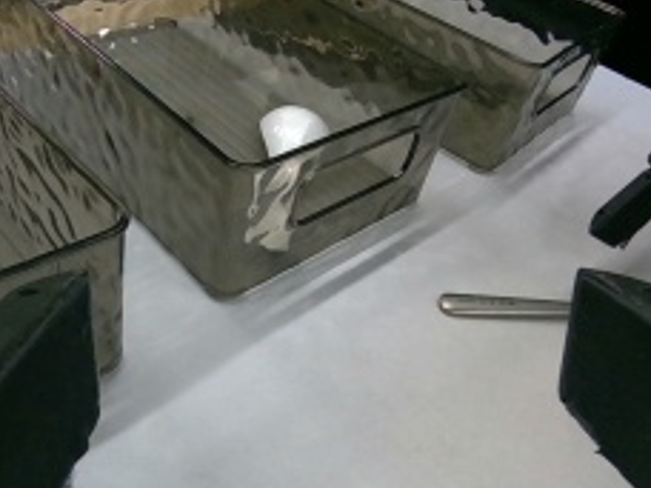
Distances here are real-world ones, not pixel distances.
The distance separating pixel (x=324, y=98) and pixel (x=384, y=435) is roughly 8.9 inches.
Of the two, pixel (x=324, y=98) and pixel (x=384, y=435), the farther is pixel (x=324, y=98).
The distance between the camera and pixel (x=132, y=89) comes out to 10.2 inches.
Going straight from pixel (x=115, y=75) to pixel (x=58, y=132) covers 3.6 inches.
